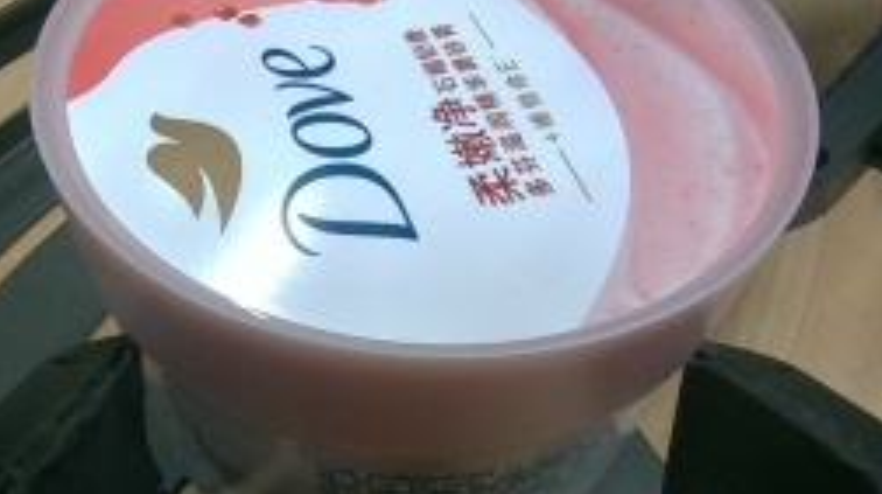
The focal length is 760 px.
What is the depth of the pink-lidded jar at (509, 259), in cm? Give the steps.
Physical span ≈ 6.5 cm
Edges: (89, 259), (761, 259)
Span in pixels = 761 - 89 = 672 px
Distance from the camera = focal length × physical span / span in pixels = 760 × 6.5 / 672 = 7.4 cm
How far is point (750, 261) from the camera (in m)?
0.071
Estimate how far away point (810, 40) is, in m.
0.228
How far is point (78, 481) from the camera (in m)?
0.074
